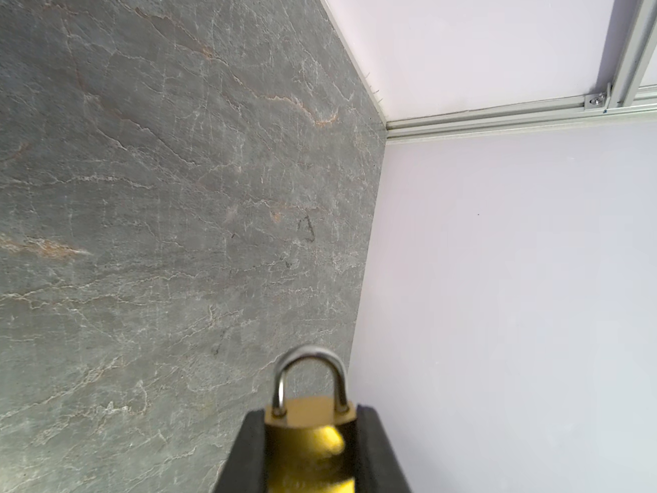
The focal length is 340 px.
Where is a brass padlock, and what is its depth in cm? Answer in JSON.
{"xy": [312, 434], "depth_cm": 8.0}
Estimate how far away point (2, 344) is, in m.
0.20
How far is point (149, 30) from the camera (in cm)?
27.2
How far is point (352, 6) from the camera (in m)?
0.53
